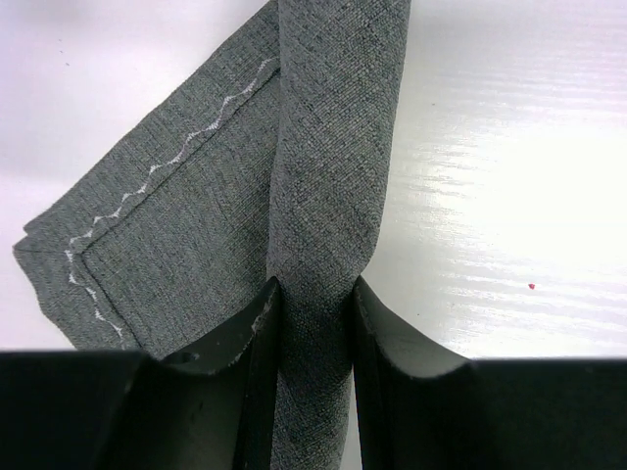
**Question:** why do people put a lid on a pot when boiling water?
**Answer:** it keeps the heat in so the water boils faster.

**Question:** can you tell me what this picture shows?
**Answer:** a gripper with two dark fingers is pinching a dark grey cloth with light zigzag stitching near its edges, over a pale white surface.

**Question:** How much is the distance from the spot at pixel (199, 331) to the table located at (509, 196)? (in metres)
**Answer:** 0.137 m.

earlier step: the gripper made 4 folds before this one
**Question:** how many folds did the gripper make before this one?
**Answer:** 4 folds

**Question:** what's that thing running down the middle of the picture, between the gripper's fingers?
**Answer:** it's a folded or bunched-up piece of fabric.

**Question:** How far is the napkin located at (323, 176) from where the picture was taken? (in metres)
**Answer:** 0.123 m.

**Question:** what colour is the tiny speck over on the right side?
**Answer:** the tiny speck is red.

